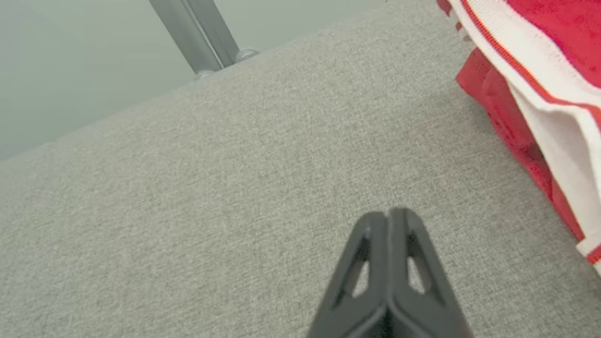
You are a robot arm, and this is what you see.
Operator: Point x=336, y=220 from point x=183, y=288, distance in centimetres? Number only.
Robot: 7.2
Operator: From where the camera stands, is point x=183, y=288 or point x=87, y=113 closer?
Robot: point x=183, y=288
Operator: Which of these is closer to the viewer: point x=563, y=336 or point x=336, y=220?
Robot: point x=563, y=336
